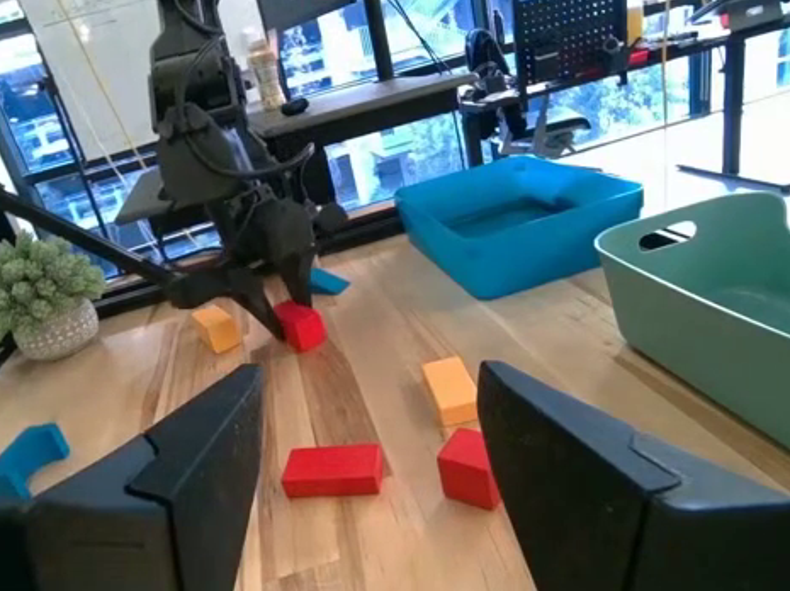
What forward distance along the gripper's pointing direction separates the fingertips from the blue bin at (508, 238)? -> 38.7 centimetres.
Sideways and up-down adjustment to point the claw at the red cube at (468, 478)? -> Right 6.7 centimetres; down 14.6 centimetres.
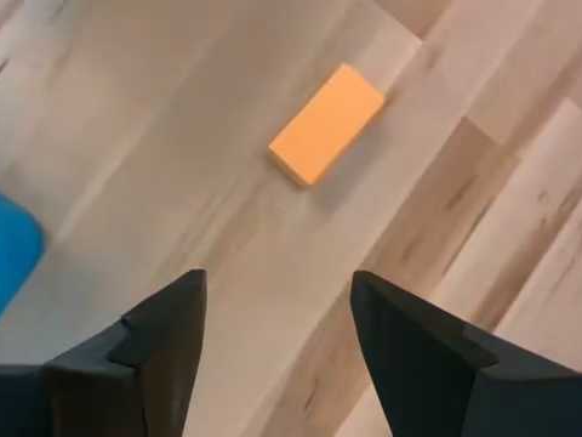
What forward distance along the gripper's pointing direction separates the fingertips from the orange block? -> 10.2 centimetres.
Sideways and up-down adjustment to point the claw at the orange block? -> Right 2.1 centimetres; up 2.7 centimetres.
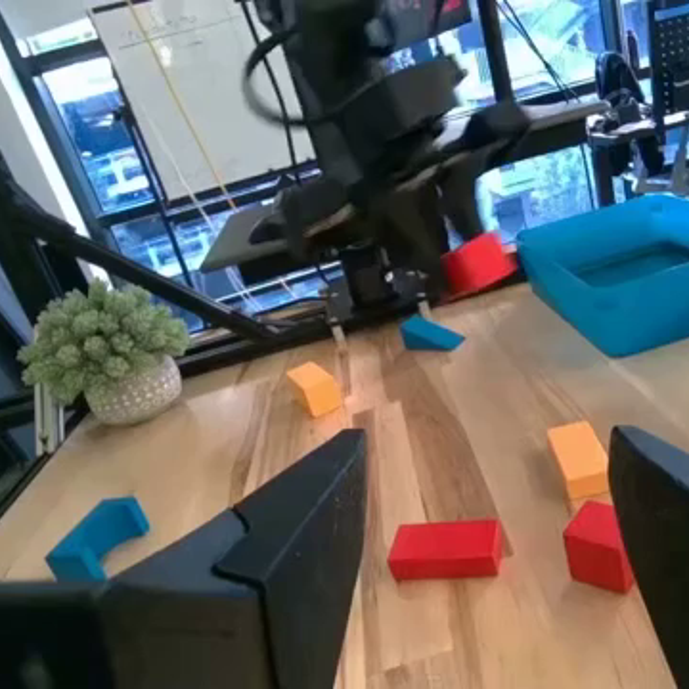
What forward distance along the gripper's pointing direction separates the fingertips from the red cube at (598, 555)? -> 15.0 centimetres.
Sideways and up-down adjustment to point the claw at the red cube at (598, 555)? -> Right 6.7 centimetres; down 14.5 centimetres.
